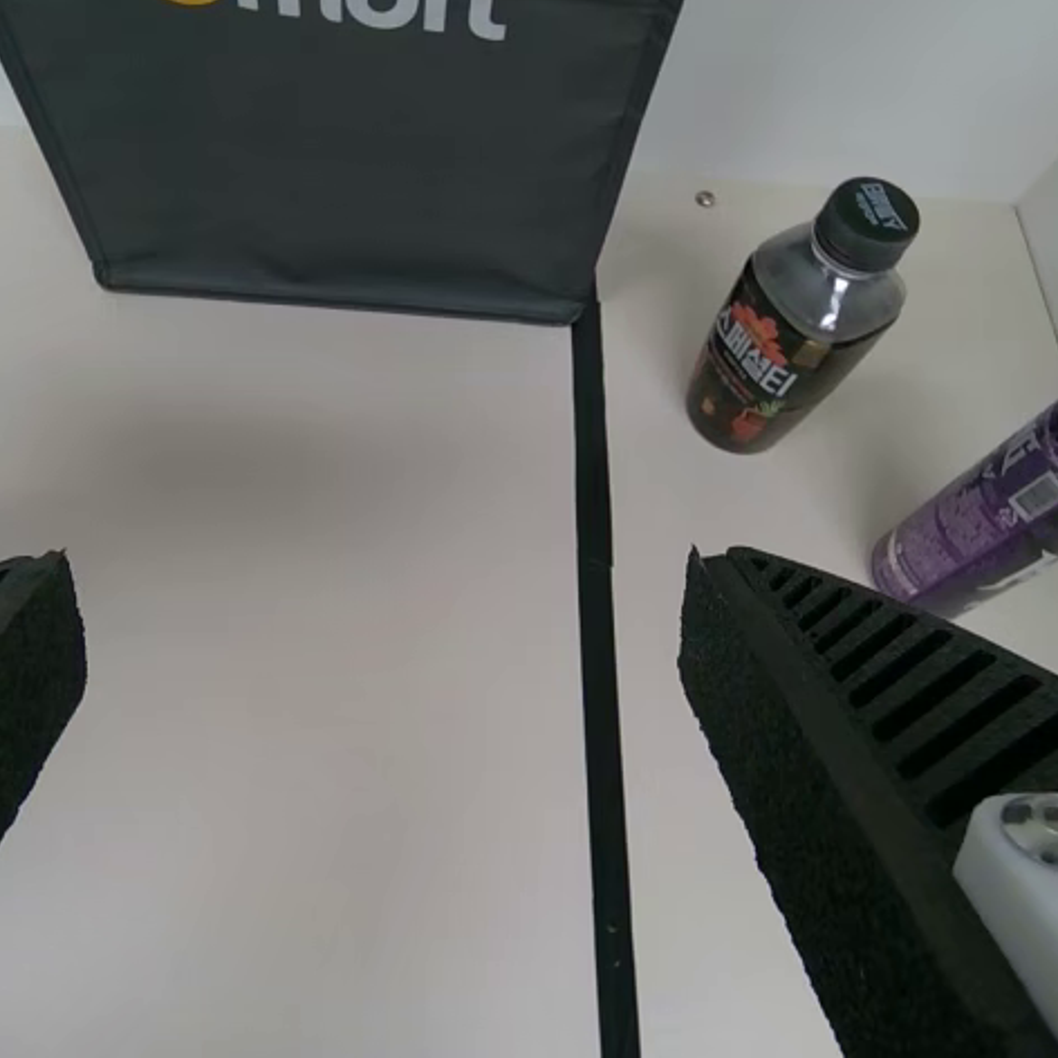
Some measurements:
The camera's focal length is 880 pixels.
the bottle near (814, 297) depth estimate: 0.403m
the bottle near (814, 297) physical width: 0.072m
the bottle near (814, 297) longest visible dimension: 0.163m
